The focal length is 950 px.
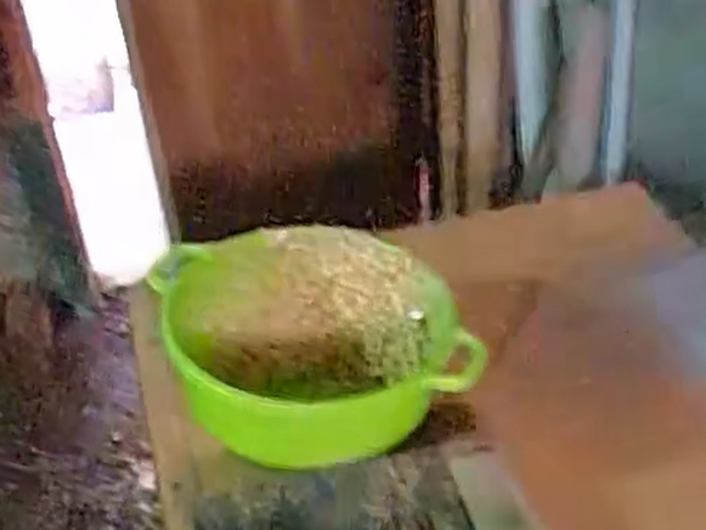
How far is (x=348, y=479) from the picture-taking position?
64.8 centimetres

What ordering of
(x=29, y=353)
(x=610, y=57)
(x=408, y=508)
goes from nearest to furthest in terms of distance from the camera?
(x=408, y=508)
(x=610, y=57)
(x=29, y=353)

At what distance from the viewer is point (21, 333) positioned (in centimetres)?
203.4

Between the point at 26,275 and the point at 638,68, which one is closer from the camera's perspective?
the point at 638,68

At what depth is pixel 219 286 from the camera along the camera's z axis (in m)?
0.763

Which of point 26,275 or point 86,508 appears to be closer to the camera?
point 86,508

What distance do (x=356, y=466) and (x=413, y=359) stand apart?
0.115m

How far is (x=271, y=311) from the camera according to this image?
0.772m

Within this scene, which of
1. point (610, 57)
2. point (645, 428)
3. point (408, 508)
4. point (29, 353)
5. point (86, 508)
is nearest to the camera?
point (408, 508)

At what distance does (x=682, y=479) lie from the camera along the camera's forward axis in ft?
2.220

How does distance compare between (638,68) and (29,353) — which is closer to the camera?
(638,68)

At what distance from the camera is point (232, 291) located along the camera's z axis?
0.767 m

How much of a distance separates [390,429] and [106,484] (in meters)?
1.279

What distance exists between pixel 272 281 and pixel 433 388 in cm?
19.5

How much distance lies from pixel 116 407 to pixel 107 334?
17.8 centimetres

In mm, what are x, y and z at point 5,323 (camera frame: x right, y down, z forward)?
(-731, 124, 2026)

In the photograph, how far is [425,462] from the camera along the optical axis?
66.9cm

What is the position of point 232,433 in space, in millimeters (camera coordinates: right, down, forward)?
(-83, 116, 656)

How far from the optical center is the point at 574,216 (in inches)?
34.98

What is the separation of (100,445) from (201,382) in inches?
56.97

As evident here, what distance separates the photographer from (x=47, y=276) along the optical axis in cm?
210.9

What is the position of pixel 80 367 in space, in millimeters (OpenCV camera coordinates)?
(-594, 224, 2095)

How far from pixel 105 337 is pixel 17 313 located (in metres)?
0.196
